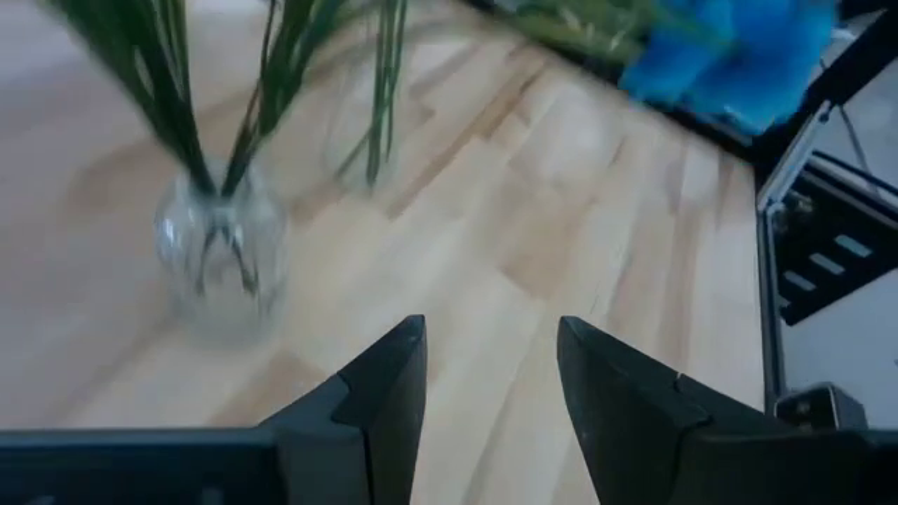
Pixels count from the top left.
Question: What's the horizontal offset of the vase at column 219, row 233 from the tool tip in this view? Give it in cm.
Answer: My estimate is 11.1 cm to the left.

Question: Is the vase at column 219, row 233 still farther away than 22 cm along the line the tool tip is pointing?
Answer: no

